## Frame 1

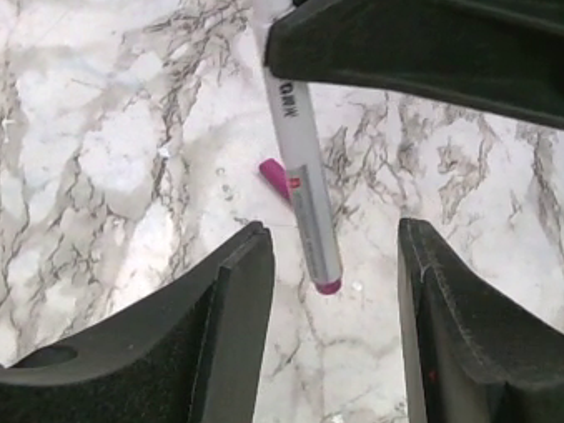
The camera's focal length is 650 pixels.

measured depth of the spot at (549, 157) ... 52.0 cm
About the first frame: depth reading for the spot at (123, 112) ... 42.6 cm
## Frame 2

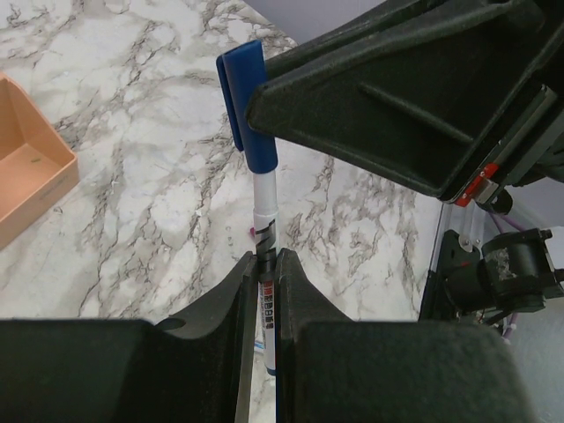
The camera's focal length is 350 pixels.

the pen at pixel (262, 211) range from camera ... 13.2 cm
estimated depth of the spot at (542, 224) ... 68.4 cm
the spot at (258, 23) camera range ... 56.7 cm
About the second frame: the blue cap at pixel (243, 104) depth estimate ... 10.2 cm
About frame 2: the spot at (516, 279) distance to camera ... 38.3 cm
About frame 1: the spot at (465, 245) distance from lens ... 46.0 cm
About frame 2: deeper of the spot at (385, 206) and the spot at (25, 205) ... the spot at (385, 206)
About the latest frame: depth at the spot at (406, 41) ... 10.0 cm
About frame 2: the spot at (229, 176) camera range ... 41.9 cm
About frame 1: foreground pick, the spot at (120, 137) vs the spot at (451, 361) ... the spot at (451, 361)
